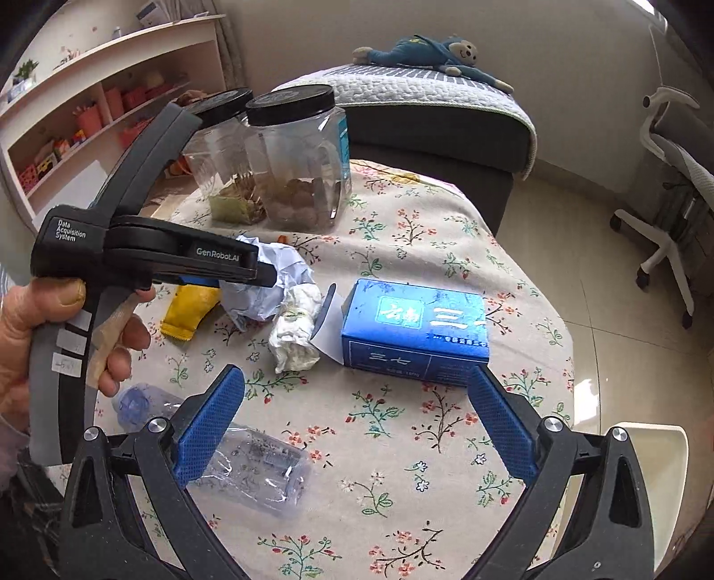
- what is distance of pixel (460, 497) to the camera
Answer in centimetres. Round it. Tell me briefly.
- Roughly 14cm from the viewpoint.
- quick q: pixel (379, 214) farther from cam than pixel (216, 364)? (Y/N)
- Y
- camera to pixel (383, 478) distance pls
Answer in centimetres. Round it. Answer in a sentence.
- I'd estimate 16cm.
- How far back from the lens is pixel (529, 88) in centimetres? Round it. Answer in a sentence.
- I'd estimate 66cm.
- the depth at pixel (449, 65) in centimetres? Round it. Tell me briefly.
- Estimated at 52cm.
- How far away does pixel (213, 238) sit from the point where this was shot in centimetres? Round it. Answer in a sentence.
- Pixel (213, 238) sits about 12cm away.
